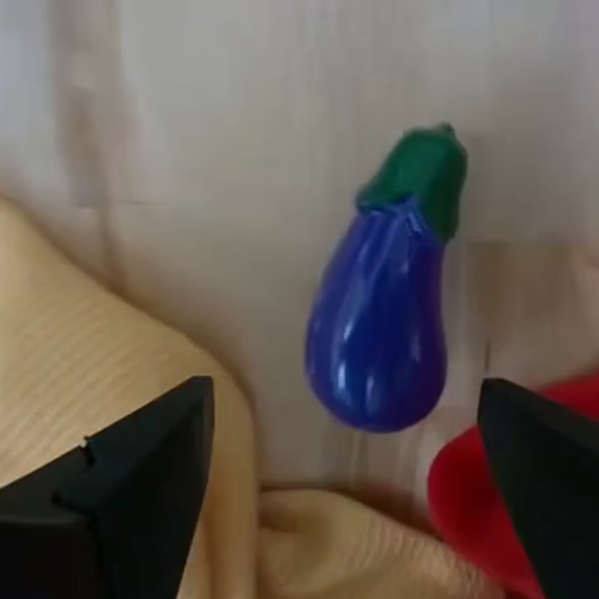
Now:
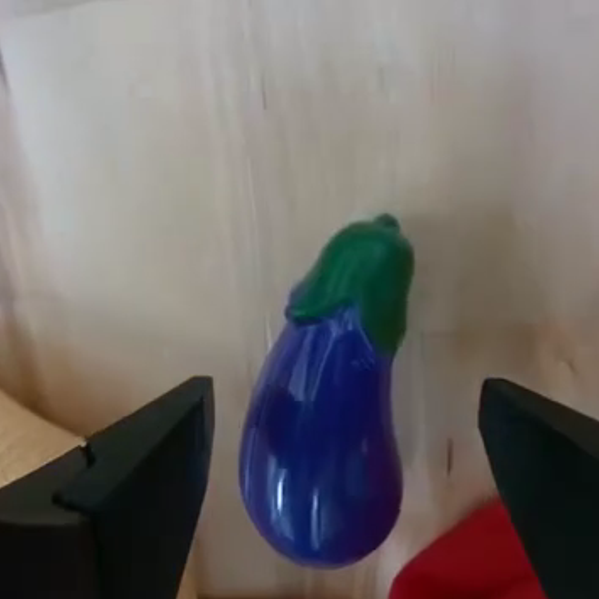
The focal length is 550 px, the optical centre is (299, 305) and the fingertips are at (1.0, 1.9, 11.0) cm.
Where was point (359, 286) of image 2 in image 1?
[419, 181]
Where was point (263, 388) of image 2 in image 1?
[332, 269]
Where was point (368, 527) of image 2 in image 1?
[414, 401]
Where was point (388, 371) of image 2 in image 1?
[440, 255]
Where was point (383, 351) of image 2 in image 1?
[437, 237]
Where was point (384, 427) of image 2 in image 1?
[434, 308]
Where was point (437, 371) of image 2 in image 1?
[483, 278]
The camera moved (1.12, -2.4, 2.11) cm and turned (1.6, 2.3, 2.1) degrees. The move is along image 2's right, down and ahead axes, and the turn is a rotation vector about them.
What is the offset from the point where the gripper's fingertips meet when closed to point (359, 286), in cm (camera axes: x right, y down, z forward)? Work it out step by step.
In image 1: (419, 181)
Lens distortion: small
With the camera's turn undone = (419, 181) rotated by (-1.6, -2.3, -2.1) degrees = (391, 194)
Parallax in y = 194 - 286 = -92 px
Pixels from centre = 194 - 305 = -111 px
Depth = (focal length · move down - pixels from centre · move ahead) / parallax = (550 · (-2.4) - (-111) · 2.11) / (-92) = (-1320 - (-234.21)) / (-92) = -1085.79 / (-92) = 11.8 cm
Right of the camera = (x - centre x) · depth / focal length = (359 - 299) · 11.8 / 550 = 1.3 cm
Down from the camera = (y - centre y) · depth / focal length = (286 - 305) · 11.8 / 550 = -0.4 cm
Offset = (right, down, depth) - fingertips = (1.3, -0.4, 11.8) - (1.0, 1.9, 11.0) = (0.3, -2.3, 0.8) cm
Between the fingers? no
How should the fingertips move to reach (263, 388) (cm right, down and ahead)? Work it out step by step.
In image 1: (332, 269)
Lens distortion: small
With the camera's turn undone = (332, 269) rotated by (-1.6, -2.3, -2.1) degrees = (309, 284)
Parallax in y = 284 - 388 = -104 px
Pixels from centre = 284 - 305 = -21 px
Depth = (focal length · move down - pixels from centre · move ahead) / parallax = (550 · (-2.4) - (-21) · 2.11) / (-104) = (-1320 - (-44.31)) / (-104) = -1275.69 / (-104) = 12.3 cm
Right of the camera = (x - centre x) · depth / focal length = (263 - 299) · 12.3 / 550 = -0.8 cm
Down from the camera = (y - centre y) · depth / focal length = (388 - 305) · 12.3 / 550 = 1.9 cm
Offset = (right, down, depth) - fingertips = (-0.8, 1.9, 12.3) - (1.0, 1.9, 11.0) = (-1.8, 0.0, 1.3) cm
Between the fingers? maybe
